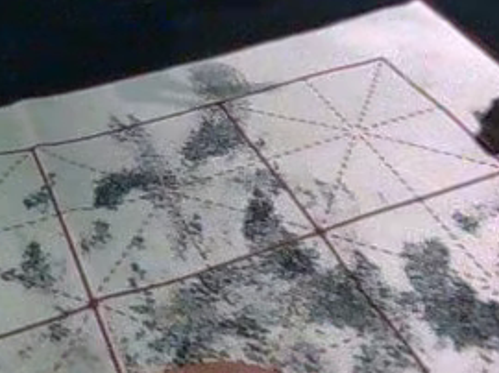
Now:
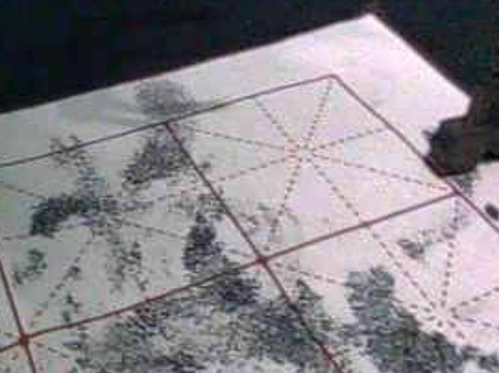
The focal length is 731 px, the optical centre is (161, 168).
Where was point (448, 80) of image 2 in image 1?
[496, 62]
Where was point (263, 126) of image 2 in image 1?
[315, 106]
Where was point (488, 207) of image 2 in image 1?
out of view
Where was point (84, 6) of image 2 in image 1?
out of view
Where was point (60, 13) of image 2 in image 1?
[113, 0]
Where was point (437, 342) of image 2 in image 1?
[492, 309]
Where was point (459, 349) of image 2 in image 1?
out of view
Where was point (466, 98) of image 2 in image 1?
out of view
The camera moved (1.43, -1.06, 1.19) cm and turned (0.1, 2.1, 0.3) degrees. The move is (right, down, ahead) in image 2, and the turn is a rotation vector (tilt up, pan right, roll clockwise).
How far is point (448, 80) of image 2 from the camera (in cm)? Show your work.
Match in image 1: (496, 62)
Lens distortion: small
Corrected for the turn = (496, 62) rotated by (-0.1, -2.1, -0.3) degrees = (463, 63)
Parallax in y = 63 - 80 = -17 px
Pixels from centre = 63 - 168 = -105 px
Depth = (focal length · move down - pixels from centre · move ahead) / parallax = (731 · (-1.06) - (-105) · 1.19) / (-17) = (-774.86 - (-124.95)) / (-17) = -649.91 / (-17) = 38.2 cm
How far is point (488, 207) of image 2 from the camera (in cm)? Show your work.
Match in image 1: out of view, so can't triangulate
Depth ≈ 31.3 cm
